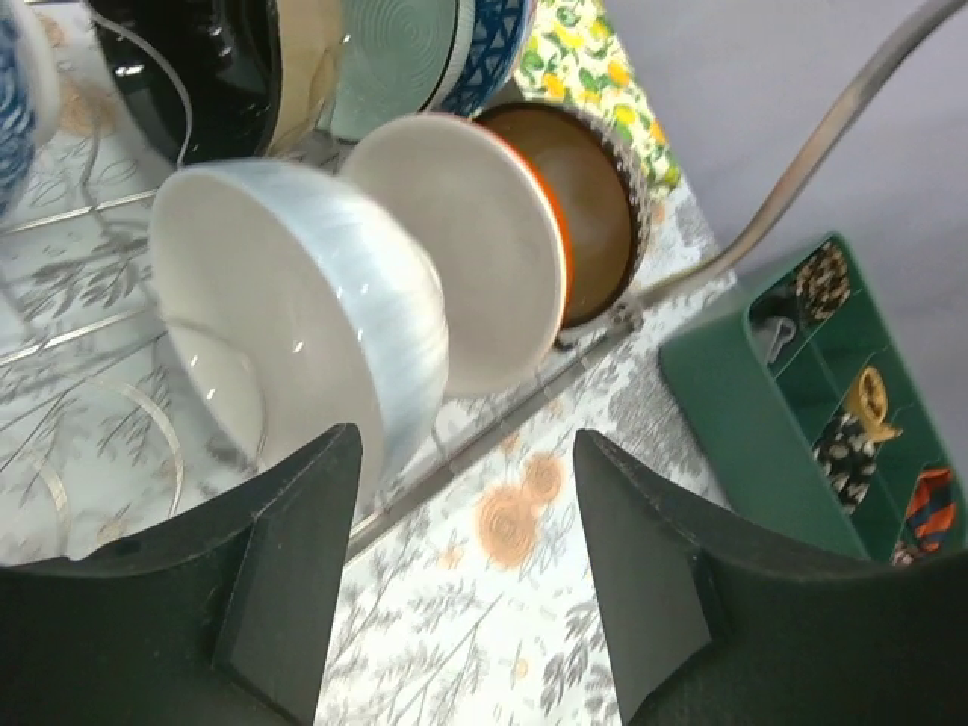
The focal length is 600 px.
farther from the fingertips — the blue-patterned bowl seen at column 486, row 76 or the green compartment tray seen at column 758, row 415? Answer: the green compartment tray
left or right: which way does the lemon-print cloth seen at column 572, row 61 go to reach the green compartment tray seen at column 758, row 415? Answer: right
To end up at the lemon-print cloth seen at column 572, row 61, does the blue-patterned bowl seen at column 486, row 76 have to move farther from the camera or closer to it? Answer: farther
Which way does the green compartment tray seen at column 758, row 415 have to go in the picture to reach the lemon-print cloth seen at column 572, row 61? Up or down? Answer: up
